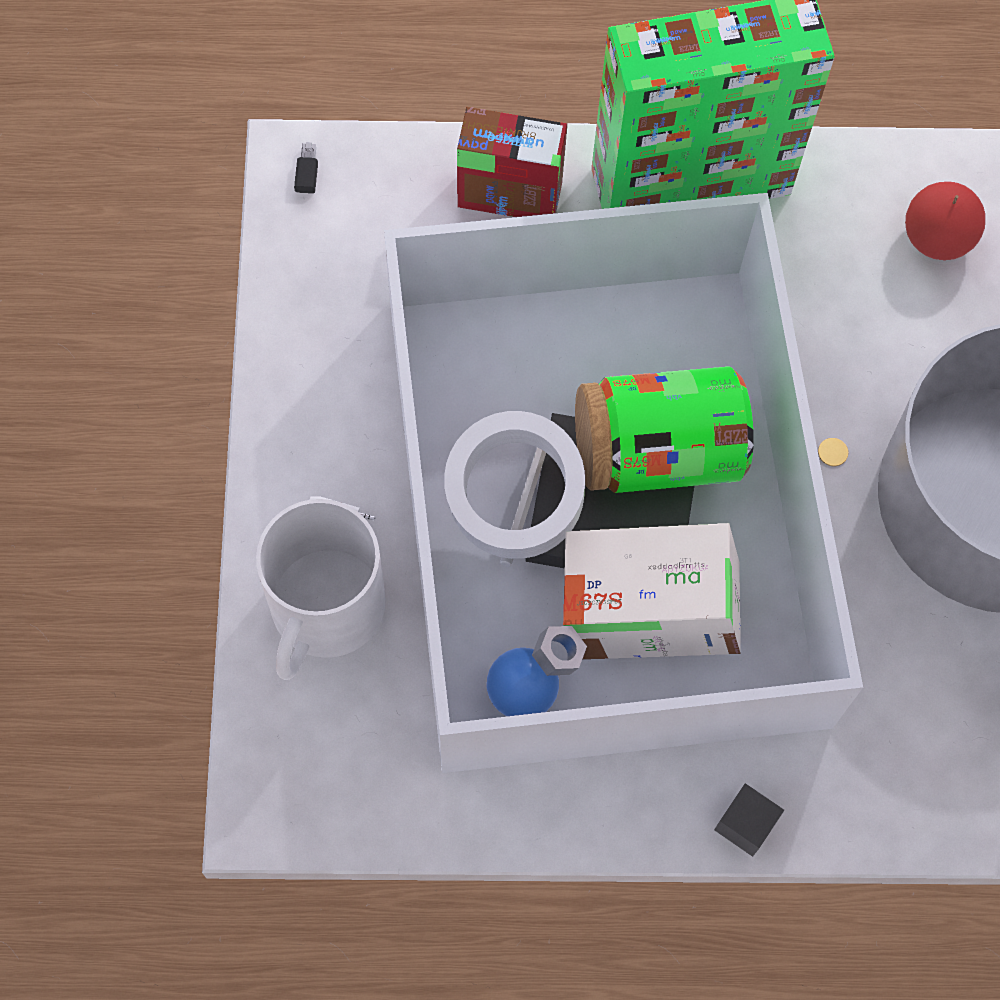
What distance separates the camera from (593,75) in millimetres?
2676

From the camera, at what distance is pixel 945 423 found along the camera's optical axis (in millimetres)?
1529

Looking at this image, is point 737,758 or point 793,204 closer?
point 737,758

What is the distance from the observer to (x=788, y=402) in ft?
4.72

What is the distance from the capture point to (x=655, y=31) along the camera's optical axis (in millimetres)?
1418

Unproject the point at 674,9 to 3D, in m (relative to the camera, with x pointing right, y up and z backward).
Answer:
(0.251, 0.707, -2.718)

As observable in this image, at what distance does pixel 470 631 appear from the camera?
146.1 cm

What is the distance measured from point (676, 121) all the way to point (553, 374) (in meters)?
0.23

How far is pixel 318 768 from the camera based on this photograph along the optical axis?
142.4 cm

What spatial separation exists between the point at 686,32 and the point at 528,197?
20.9cm

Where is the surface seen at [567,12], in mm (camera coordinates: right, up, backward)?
(97, 701, -2713)

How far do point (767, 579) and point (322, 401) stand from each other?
0.39m

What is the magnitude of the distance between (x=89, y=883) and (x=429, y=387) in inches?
39.78

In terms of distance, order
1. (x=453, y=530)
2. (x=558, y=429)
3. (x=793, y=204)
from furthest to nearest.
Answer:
(x=793, y=204) → (x=453, y=530) → (x=558, y=429)

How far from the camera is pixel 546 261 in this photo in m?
1.52

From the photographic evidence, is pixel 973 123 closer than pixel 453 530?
No

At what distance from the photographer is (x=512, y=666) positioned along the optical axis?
4.587 ft
